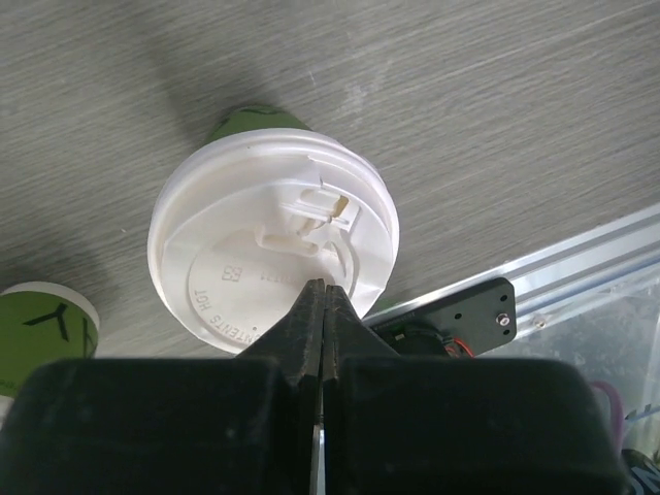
Looking at this photo, what's the depth of pixel x=356, y=17?
21.1 centimeters.

Camera-wise, pixel x=582, y=220 or pixel x=308, y=324, which is closer?
That would be pixel x=308, y=324.

Please tell me the depth of pixel x=87, y=119 as seen from the camera.
It's roughly 20.7 centimeters from the lens.

